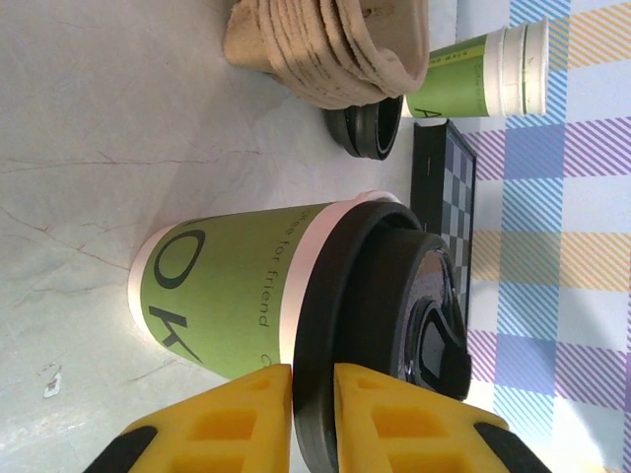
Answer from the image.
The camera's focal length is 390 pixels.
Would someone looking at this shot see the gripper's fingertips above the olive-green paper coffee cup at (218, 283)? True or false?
false

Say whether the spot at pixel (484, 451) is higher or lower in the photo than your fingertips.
lower

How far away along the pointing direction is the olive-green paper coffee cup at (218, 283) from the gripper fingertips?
4.2 centimeters

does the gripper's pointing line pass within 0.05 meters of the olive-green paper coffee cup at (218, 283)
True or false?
true

